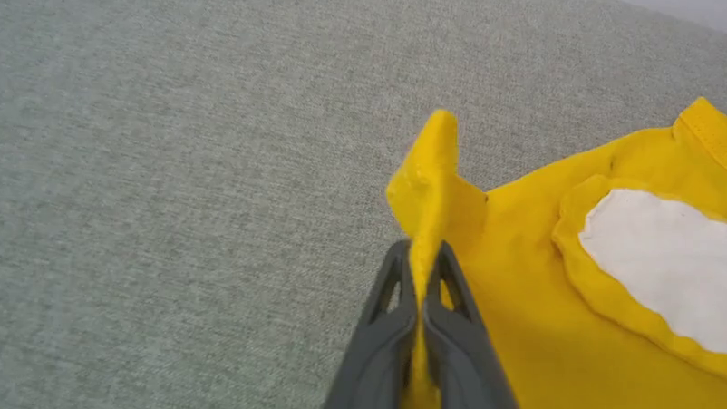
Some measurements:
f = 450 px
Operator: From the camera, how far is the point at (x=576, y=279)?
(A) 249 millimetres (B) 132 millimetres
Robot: (B) 132 millimetres
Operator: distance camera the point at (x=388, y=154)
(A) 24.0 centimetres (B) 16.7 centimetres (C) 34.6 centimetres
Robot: (B) 16.7 centimetres
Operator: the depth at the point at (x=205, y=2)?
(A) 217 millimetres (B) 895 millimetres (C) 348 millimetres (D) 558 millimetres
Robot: (A) 217 millimetres
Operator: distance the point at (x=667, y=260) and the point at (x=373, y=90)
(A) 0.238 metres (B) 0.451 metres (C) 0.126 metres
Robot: (C) 0.126 metres
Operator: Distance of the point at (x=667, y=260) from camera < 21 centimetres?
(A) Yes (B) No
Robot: (A) Yes
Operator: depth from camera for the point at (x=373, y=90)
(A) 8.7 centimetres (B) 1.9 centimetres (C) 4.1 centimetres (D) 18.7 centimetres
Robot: (D) 18.7 centimetres
